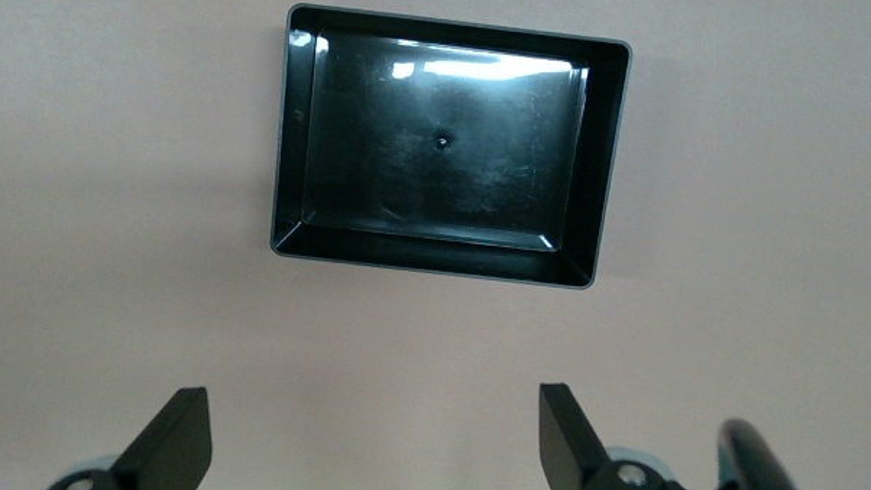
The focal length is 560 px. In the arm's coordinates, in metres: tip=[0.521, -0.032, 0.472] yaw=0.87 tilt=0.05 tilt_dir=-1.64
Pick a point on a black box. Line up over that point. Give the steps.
Black box: pixel (428, 252)
Going straight down, the gripper lands at: (415, 181)
Error right in the picture ≈ 0.016 m
Error up in the picture ≈ -0.073 m
Picture right, in the arm's axes = (cos(yaw), sin(yaw)) = (cos(0.87), sin(0.87)) = (0.645, 0.764)
Picture up, in the arm's axes = (-sin(yaw), cos(yaw)) = (-0.764, 0.645)
Move = error right × picture right + error up × picture up = 0.016 × (0.645, 0.764) + (-0.073) × (-0.764, 0.645) = (0.066, -0.035) m
Target = tip + move = (0.521, -0.032) + (0.066, -0.035) = (0.587, -0.067) m
Distance to move = √(0.066² + (-0.035)²) = 0.075 m
Lined up to begin with (within 0.02 m)? 0.075 ≥ 0.02, so no
